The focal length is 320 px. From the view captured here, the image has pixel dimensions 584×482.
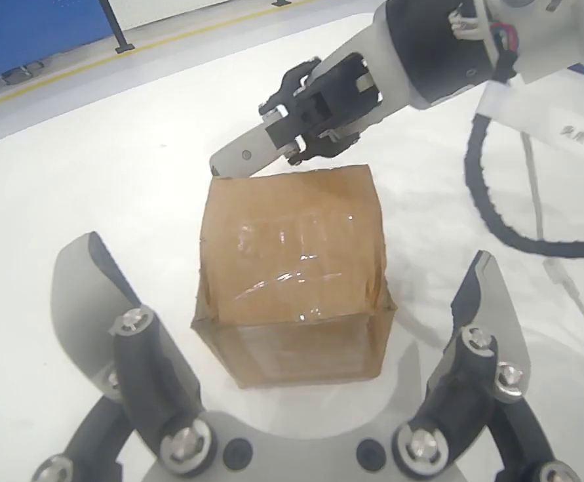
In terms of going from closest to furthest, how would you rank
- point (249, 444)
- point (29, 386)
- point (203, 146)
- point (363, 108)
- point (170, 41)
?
1. point (249, 444)
2. point (363, 108)
3. point (29, 386)
4. point (203, 146)
5. point (170, 41)

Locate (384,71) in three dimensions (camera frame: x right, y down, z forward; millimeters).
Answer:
(41, -75, 136)

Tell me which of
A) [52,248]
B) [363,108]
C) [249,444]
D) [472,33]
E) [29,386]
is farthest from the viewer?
[52,248]

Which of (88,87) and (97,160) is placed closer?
(97,160)

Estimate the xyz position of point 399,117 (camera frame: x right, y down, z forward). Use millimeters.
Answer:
(117, -134, 332)

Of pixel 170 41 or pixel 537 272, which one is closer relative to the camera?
pixel 537 272

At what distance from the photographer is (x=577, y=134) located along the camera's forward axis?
3.30 inches

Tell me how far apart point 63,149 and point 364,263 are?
0.404 meters

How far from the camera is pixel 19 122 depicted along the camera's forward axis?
1.966 m

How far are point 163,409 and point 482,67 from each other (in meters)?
0.166

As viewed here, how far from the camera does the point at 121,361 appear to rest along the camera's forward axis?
77mm

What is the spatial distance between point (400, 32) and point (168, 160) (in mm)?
268

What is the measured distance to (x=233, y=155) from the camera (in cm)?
17.3

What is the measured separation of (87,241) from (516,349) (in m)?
0.131

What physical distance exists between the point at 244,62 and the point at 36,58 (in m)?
2.946

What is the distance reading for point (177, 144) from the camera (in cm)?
34.8

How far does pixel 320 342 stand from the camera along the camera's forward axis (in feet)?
0.430

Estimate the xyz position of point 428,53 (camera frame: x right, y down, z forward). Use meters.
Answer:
(0.057, -0.079, 0.127)

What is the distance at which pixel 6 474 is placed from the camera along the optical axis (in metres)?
0.161

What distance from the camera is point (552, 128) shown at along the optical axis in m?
0.087

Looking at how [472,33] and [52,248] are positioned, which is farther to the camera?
[52,248]

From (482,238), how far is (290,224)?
0.162m

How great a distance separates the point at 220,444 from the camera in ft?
0.202
